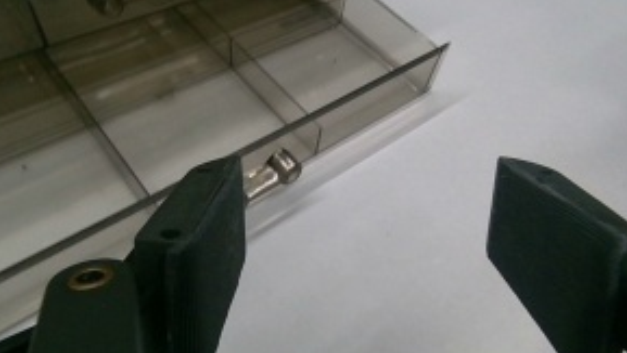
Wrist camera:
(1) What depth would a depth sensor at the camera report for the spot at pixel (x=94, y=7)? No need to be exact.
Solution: The distance from the camera to the spot at pixel (x=94, y=7) is 18 centimeters.
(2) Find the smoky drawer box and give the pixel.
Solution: (x=94, y=92)
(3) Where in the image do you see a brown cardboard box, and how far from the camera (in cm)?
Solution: I'd need a view that shows the brown cardboard box, and this one doesn't.
